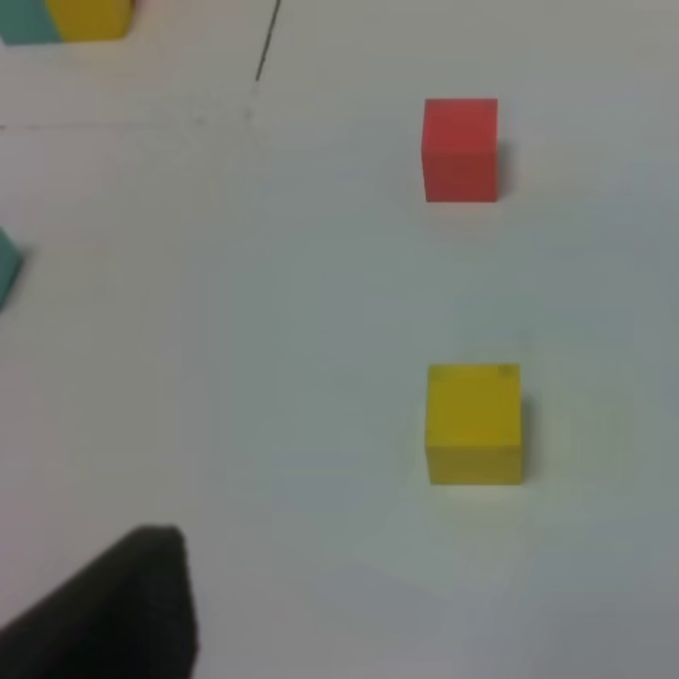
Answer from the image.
From which side should air be blown at the small matte red cube located at <460, 126> to move it toward the photo's middle, right or left?
1: right 2: left
1
Is more or less of the small matte red cube located at <460, 126> found on the photo's right half than on its left half?
1: less 2: more
2
